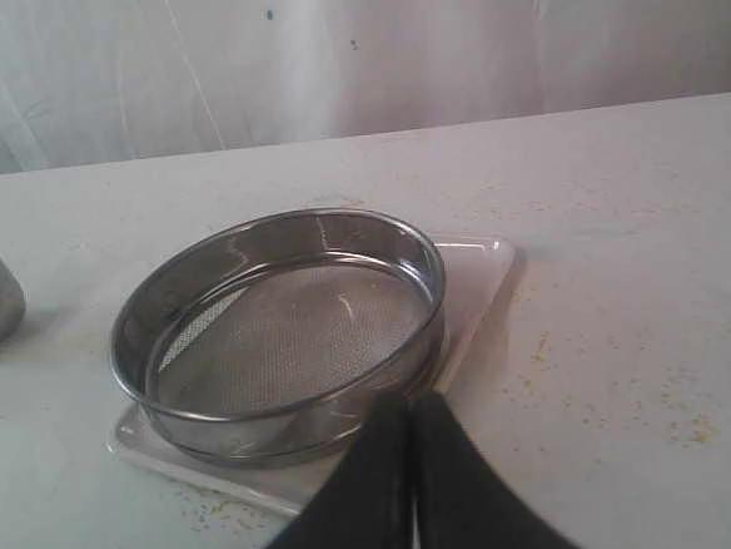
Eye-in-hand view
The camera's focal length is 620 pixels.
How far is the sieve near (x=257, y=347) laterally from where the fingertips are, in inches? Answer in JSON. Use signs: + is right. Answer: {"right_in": -3.8}
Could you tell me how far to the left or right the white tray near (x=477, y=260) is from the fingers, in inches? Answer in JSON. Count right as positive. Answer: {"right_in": 2.4}
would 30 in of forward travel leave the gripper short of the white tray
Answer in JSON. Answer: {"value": false}
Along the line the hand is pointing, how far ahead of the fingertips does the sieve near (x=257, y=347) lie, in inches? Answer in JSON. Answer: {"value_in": 11.0}
